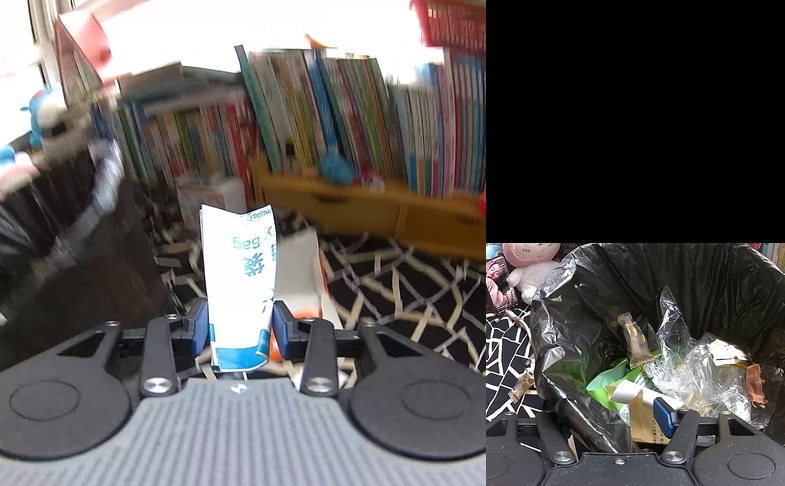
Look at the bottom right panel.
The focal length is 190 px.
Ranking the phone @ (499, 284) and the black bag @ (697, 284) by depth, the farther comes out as the phone.
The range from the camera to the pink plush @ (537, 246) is 0.344 m.
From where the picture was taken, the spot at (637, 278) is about 0.222 m away.
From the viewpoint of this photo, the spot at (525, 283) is 0.395 m away.
